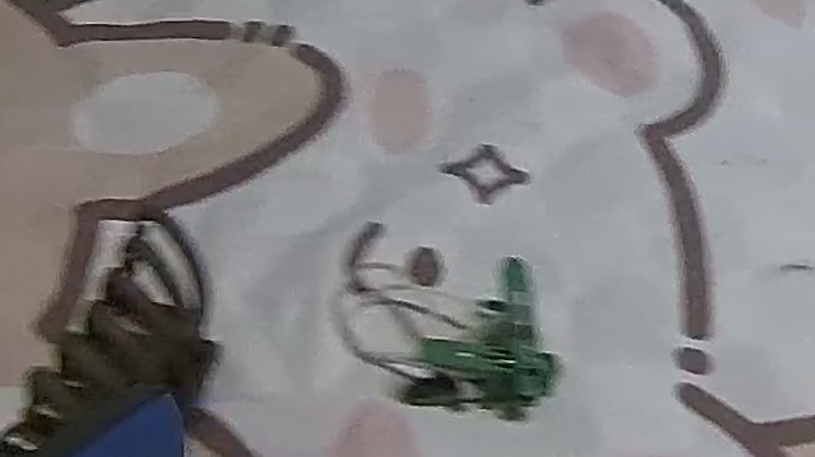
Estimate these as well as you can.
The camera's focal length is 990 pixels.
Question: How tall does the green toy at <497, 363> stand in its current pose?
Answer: 22 millimeters

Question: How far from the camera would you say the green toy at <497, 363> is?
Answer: 332 millimeters

